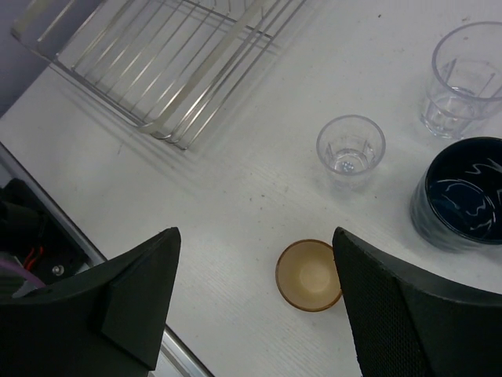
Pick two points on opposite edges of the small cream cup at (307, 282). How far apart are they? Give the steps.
Actual size ≈ 6.3 cm
Endpoints: (298, 240), (314, 311)
Size in the image = sqrt((314 - 298)^2 + (311 - 240)^2) = 73 px
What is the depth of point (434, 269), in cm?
30.1
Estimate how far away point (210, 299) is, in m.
0.347
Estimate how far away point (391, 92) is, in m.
0.369
